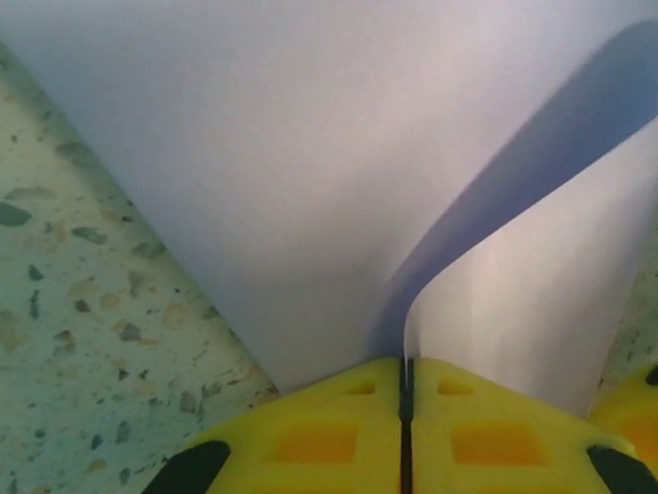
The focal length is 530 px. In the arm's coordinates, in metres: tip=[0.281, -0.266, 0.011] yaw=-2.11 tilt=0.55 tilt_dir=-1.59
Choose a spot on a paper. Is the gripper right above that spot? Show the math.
Paper: at (376, 88)
Spot straight below the gripper: (402, 382)
Offset right in the image: about -0.005 m
Offset up in the image: about 0.051 m
Image right, in the arm's axes = (cos(yaw), sin(yaw)) = (cos(-2.11), sin(-2.11)) = (-0.513, -0.858)
Image up, in the arm's axes = (-sin(yaw), cos(yaw)) = (0.858, -0.513)
Move = offset right * image right + offset up * image up = -0.005 * (-0.513, -0.858) + 0.051 * (0.858, -0.513) = (0.046, -0.022) m
Goal = tip + move = (0.281, -0.266) + (0.046, -0.022) = (0.327, -0.288) m
Length of the move = sqrt(0.046^2 + (-0.022)^2) = 0.051 m
Lined up (within 0.02 m)? 0.051 >= 0.02, so no
